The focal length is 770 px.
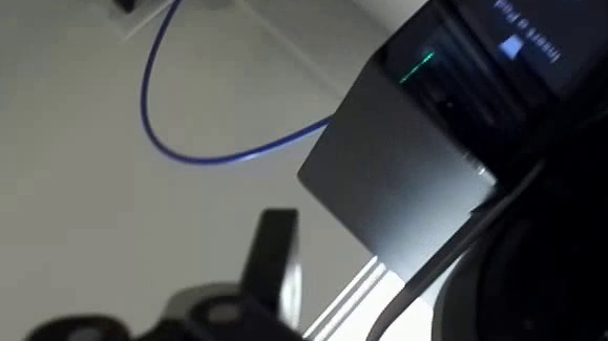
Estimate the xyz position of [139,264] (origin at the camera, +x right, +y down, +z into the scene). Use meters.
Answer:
(-0.192, 0.111, 0.924)

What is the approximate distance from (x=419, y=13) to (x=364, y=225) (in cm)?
19.6

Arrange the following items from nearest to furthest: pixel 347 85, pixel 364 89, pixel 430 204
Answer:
pixel 364 89 → pixel 430 204 → pixel 347 85

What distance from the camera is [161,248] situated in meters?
0.930

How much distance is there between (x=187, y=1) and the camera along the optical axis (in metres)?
1.027

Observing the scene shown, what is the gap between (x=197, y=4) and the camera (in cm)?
102.6

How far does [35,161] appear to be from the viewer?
956 mm

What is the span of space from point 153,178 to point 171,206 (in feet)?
0.135

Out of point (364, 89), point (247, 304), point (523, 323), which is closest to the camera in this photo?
point (247, 304)

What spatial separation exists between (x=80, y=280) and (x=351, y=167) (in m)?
0.579

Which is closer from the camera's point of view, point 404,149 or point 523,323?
point 523,323

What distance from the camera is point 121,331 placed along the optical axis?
112 mm

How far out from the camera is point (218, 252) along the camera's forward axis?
3.058 feet

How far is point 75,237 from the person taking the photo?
0.931 m

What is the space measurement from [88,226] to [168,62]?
0.231 meters

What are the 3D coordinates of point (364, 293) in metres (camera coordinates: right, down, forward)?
(0.076, 0.151, 0.950)

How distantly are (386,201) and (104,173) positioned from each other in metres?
0.599

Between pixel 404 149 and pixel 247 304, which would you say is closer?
pixel 247 304

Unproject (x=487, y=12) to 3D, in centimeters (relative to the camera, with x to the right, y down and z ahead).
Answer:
(8.0, -6.9, 32.7)

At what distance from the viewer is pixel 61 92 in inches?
38.67

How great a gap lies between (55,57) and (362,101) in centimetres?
73.7

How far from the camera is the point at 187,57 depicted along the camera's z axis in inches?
39.67
